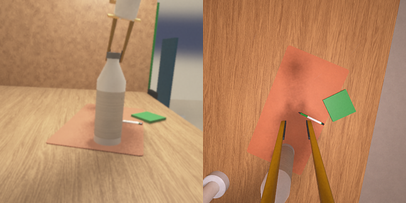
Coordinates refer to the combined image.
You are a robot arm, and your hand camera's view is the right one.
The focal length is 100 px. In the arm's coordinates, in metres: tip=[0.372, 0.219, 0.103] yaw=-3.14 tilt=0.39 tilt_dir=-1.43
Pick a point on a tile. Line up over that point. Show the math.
Tile: pixel (339, 105)
Where the gripper would land: (298, 107)
Gap right in the picture ≈ 0.130 m
Gap up in the picture ≈ 0.005 m
Picture right, in the arm's axes = (cos(yaw), sin(yaw)) = (cos(-3.14), sin(-3.14)) = (-1.000, -0.002)
Picture up, in the arm's axes = (-sin(yaw), cos(yaw)) = (0.002, -1.000)
Move = gap right × picture right + gap up × picture up = 0.130 × (-1.000, -0.002) + 0.005 × (0.002, -1.000) = (-0.130, -0.005) m
Goal = tip + move = (0.372, 0.219) + (-0.130, -0.005) = (0.242, 0.214) m
Length of the move = √((-0.130)² + (-0.005)²) = 0.130 m
Lined up already (within 0.02 m)? 0.130 ≥ 0.02, so no
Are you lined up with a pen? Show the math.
Pen: pixel (311, 118)
Where the gripper would land: (298, 107)
Gap right in the picture ≈ 0.041 m
Gap up in the picture ≈ -0.038 m
Picture right, in the arm's axes = (cos(yaw), sin(yaw)) = (cos(-3.14), sin(-3.14)) = (-1.000, -0.002)
Picture up, in the arm's axes = (-sin(yaw), cos(yaw)) = (0.002, -1.000)
Move = gap right × picture right + gap up × picture up = 0.041 × (-1.000, -0.002) + (-0.038) × (0.002, -1.000) = (-0.041, 0.038) m
Goal = tip + move = (0.372, 0.219) + (-0.041, 0.038) = (0.331, 0.257) m
Length of the move = √((-0.041)² + 0.038²) = 0.056 m
Lined up (within 0.02 m)? 0.056 ≥ 0.02, so no
